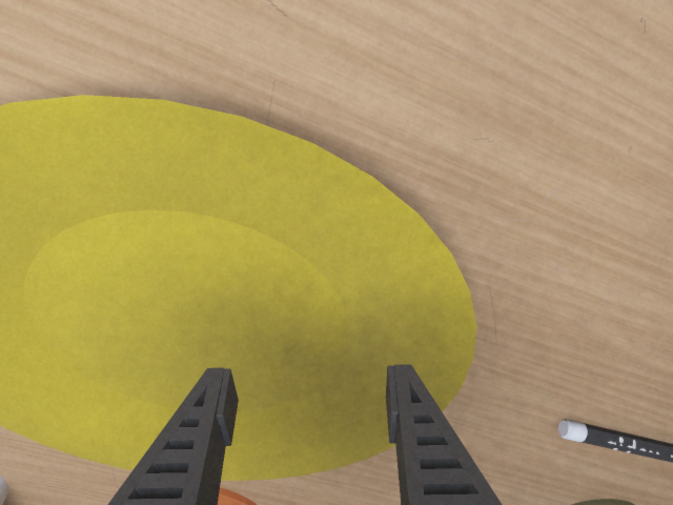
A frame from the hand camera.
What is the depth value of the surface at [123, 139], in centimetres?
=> 14.9 cm.
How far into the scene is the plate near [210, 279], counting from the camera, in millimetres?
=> 204 mm.
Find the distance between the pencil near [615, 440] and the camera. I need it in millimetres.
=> 278 mm.
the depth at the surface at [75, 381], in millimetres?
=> 250 mm.
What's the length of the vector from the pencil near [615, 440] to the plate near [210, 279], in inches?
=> 8.7 in.
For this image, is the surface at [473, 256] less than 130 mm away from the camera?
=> No.
